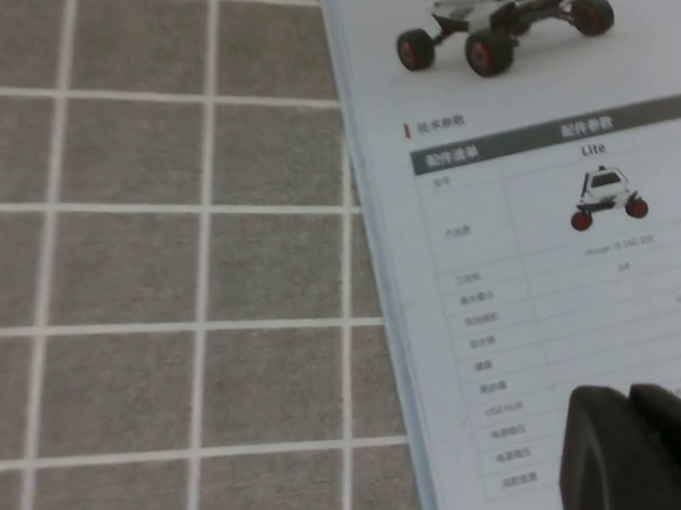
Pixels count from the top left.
Is it the case that the spot at 199,405 is closer to the camera than the spot at 486,196? True or false?
true
The spot at 351,496 or the spot at 497,68: which one is nearer the camera?
spot at 351,496
quick q: the spot at 93,112 under 20 in from the cam? True or false?
true
Let me know the depth of the spot at 460,36. Use inches. Just the number.
11.8
What is the distance between the camera and the spot at 18,32? Use inches. Just the number.
10.5
How far does the spot at 18,32 sit from the spot at 460,36? Use inches. Just the number.
6.7
Measure the spot at 486,196 to the spot at 351,496, straight line. Use inches. Just the number.
4.9
